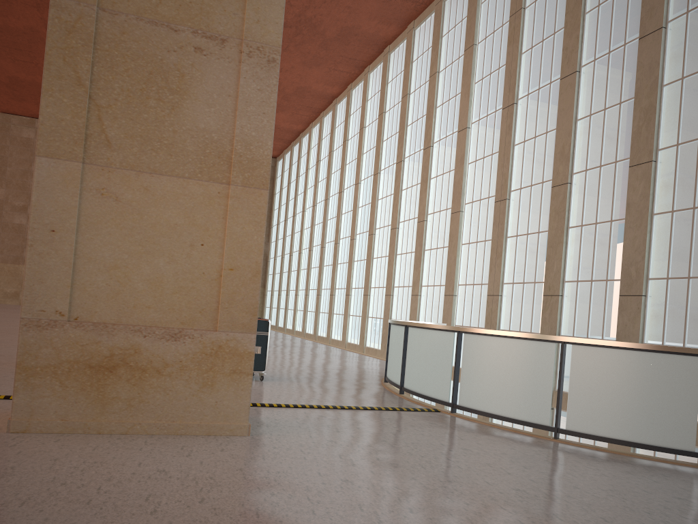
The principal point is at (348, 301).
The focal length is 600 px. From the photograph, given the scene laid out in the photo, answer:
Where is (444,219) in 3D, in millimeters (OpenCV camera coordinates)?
(4201, -3629, 26647)

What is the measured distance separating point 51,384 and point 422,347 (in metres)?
7.91

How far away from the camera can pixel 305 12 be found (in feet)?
104

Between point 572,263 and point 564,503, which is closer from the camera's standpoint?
point 564,503

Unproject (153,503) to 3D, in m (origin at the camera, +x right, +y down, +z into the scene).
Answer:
(-1.77, 1.83, 5.45)

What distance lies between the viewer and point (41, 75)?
4436cm

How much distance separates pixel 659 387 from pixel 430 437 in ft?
11.9

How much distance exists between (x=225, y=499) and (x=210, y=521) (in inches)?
23.7

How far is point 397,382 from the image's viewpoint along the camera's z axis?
14.9 m

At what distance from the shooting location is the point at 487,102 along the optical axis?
24.0m

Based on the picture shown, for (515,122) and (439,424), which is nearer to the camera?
(439,424)

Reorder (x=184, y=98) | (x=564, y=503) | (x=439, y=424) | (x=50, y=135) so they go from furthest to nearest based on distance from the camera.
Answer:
(x=439, y=424) → (x=184, y=98) → (x=50, y=135) → (x=564, y=503)

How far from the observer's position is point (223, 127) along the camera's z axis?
334 inches

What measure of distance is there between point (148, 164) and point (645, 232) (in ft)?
42.0

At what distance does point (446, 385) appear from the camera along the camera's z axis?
12480 millimetres

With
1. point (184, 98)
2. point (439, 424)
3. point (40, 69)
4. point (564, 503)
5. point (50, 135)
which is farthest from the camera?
point (40, 69)

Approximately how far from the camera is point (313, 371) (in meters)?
18.3

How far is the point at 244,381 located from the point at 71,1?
5.49 metres

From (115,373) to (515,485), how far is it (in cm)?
529

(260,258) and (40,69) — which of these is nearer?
(260,258)

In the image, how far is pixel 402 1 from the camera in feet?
97.3

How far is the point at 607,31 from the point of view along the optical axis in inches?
703

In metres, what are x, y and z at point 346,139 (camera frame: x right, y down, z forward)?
(-0.16, -10.92, 40.68)
